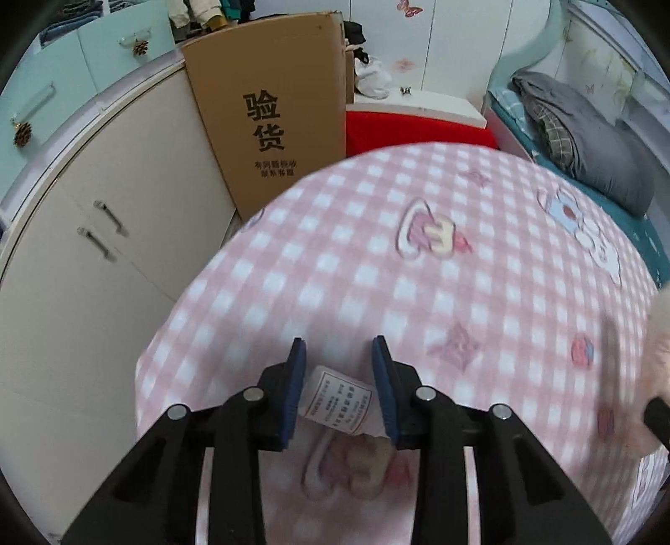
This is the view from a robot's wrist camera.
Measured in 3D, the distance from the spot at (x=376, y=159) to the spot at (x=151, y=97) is six hundred sixty-eight millimetres.
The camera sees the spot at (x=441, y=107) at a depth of nine hundred forty-six millimetres.
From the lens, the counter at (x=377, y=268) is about one hundred fifty-five millimetres away.
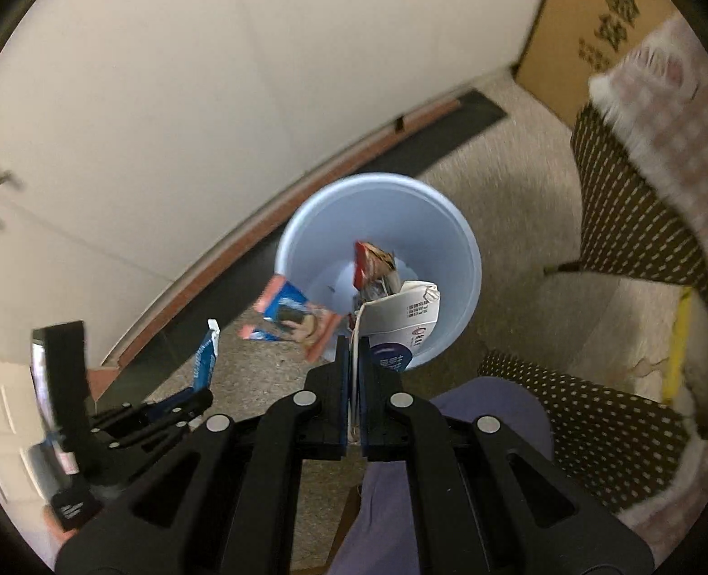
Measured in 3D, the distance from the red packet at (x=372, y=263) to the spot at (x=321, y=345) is two hundred twenty-five millimetres.
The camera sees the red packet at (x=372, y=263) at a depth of four hundred seventy-eight millimetres.
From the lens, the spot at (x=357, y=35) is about three hundred five millimetres away.
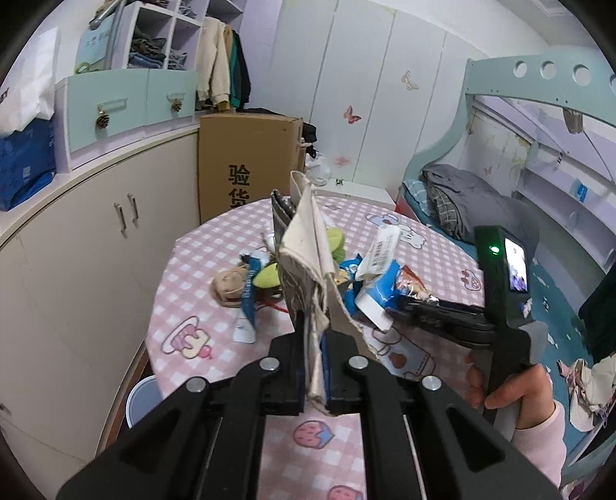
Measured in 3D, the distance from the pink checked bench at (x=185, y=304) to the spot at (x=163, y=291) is thirty-eight millimetres.
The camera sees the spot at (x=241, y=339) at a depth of two hundred eighteen millimetres.
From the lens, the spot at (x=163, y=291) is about two hundred forty-four millimetres away.
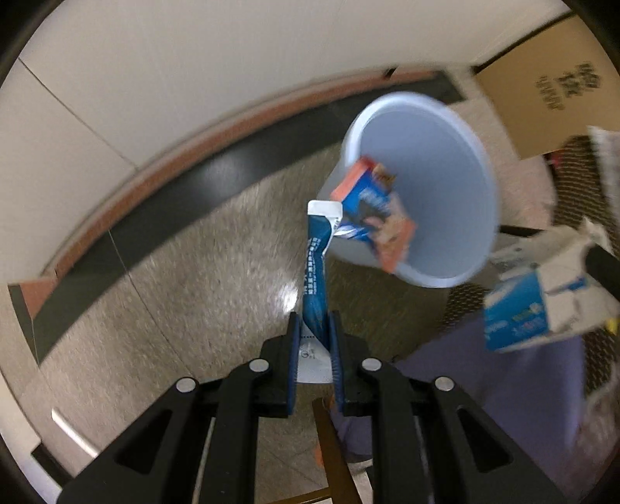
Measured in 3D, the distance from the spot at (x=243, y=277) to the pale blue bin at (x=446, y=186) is four hundred five millimetres.
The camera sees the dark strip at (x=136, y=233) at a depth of three hundred ninety-eight millimetres.
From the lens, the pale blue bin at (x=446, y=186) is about three hundred forty-three millimetres away.
